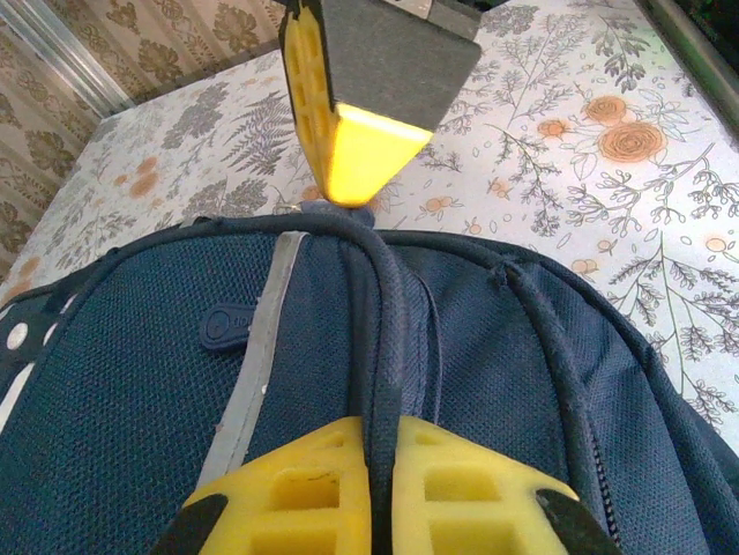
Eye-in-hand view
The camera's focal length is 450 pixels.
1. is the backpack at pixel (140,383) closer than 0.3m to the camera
yes
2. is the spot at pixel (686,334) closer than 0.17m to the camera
no
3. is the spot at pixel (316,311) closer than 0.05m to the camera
no
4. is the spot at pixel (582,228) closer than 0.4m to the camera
yes
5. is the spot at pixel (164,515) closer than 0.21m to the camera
yes
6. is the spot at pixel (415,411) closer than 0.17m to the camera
yes
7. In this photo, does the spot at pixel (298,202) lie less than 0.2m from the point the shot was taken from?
no
